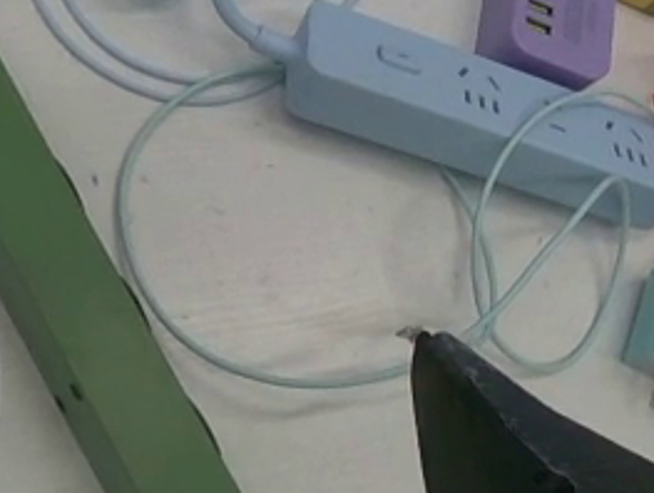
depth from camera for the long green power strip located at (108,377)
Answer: 291 mm
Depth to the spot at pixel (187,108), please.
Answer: 372 mm
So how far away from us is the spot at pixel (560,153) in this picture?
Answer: 382 mm
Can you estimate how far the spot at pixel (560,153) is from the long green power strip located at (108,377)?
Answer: 196 mm
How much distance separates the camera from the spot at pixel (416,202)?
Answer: 399 mm
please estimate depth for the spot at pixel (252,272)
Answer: 366 mm
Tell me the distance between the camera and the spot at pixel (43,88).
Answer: 352 mm
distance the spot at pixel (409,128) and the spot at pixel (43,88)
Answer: 139 mm
